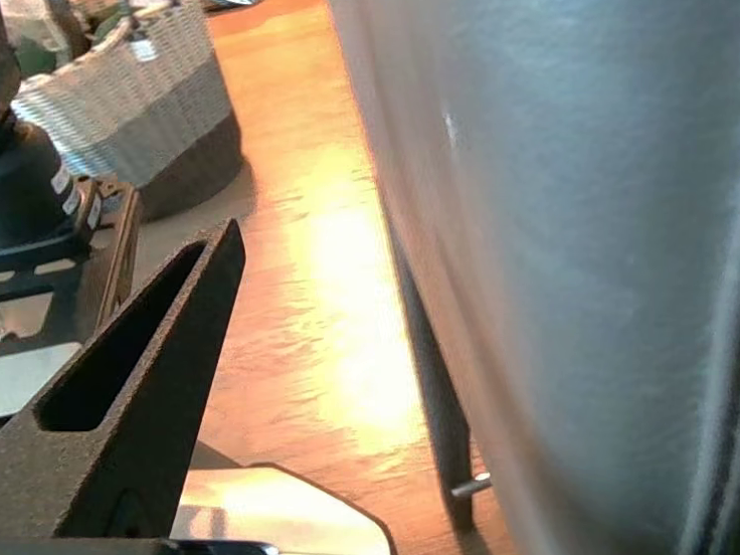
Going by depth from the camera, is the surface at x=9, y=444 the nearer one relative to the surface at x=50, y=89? yep
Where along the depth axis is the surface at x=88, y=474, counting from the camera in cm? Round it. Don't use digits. seven centimetres
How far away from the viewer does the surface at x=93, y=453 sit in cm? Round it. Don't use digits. eight centimetres
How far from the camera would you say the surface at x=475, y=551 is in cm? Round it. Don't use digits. seventy-three centimetres
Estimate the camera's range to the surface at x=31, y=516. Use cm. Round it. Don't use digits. seven centimetres
